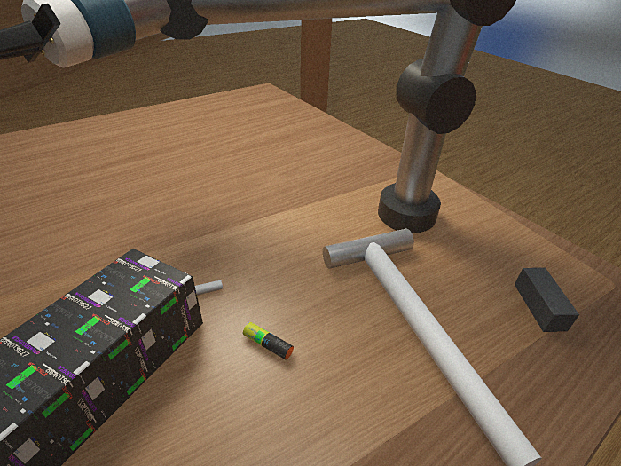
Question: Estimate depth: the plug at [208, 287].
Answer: 0.424 m

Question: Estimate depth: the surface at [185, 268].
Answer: 0.457 m

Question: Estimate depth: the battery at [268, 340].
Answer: 0.365 m

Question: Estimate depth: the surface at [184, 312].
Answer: 0.361 m

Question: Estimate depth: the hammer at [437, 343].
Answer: 0.355 m

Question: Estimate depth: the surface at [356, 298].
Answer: 0.427 m

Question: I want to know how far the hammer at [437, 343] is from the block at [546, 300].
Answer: 0.135 m

